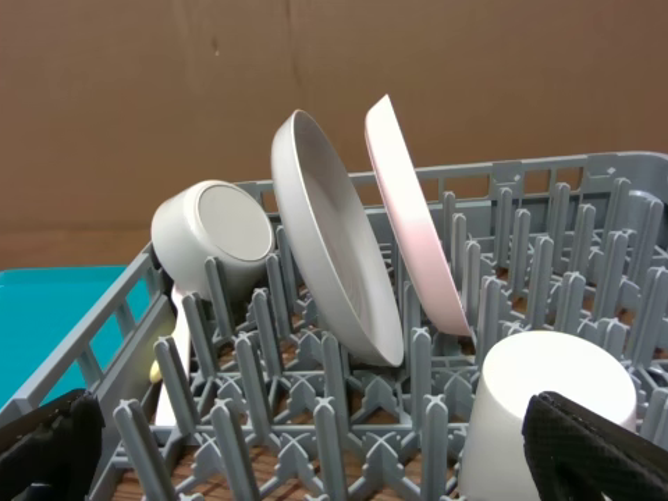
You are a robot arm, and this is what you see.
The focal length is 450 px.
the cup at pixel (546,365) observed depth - 195 mm.
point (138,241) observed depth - 649 mm.
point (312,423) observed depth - 313 mm.
